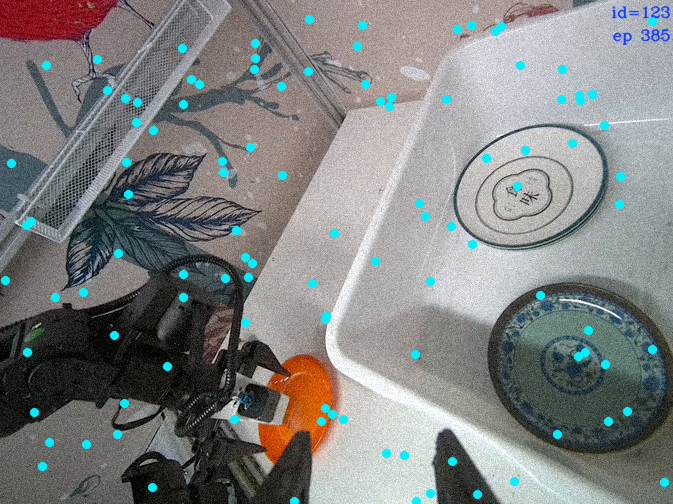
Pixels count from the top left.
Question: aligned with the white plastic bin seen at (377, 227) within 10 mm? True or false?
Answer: false

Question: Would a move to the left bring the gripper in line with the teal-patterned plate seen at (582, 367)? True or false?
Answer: false

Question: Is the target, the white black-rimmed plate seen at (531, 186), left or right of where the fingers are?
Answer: right

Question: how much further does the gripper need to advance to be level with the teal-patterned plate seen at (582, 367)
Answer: 165 mm

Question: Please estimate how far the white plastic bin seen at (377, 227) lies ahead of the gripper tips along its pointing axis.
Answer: 273 mm

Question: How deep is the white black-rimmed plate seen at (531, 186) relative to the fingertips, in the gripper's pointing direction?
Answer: 347 mm

